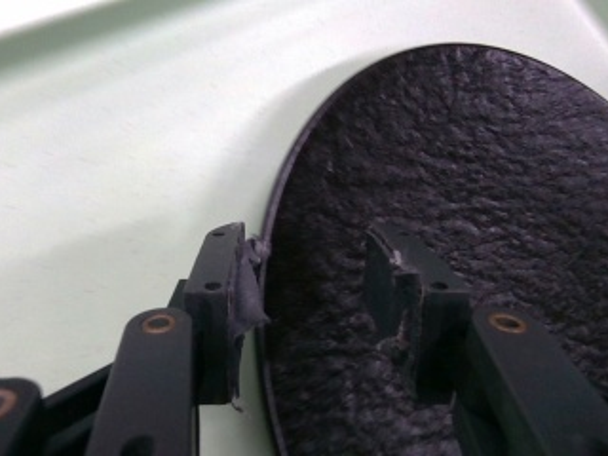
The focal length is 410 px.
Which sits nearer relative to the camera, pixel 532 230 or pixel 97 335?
pixel 97 335

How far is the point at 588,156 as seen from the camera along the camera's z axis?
189mm

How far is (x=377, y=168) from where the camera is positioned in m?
0.150

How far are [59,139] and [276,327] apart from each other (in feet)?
0.298

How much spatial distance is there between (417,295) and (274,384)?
1.82 inches

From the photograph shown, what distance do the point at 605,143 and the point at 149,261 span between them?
7.92 inches

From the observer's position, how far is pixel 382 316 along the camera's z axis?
9.2 cm

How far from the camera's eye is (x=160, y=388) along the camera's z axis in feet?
0.176

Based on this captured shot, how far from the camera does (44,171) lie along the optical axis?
122mm

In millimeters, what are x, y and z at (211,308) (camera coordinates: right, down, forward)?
(-16, 14, 72)

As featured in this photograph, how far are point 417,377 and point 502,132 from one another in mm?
136

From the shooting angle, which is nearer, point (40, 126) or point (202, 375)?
point (202, 375)

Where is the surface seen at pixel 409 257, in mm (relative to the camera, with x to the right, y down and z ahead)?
(21, 6, 86)

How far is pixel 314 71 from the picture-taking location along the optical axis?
16.7 centimetres

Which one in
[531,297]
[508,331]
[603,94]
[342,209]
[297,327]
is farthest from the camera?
[603,94]

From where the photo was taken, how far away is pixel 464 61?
17.9 centimetres

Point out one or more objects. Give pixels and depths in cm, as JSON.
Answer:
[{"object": "tray", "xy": [63, 171], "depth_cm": 12.4}, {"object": "disc", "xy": [519, 190], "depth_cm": 17.5}]

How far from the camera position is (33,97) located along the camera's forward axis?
12.6 centimetres
